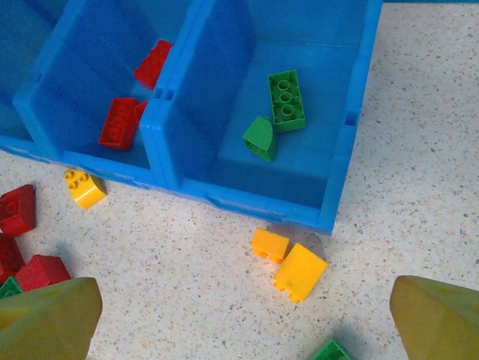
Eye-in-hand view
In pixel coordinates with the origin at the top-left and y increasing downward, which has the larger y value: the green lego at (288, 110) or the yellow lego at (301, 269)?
The yellow lego

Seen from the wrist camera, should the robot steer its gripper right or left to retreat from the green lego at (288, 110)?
Left

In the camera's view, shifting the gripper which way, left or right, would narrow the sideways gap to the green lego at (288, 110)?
Right

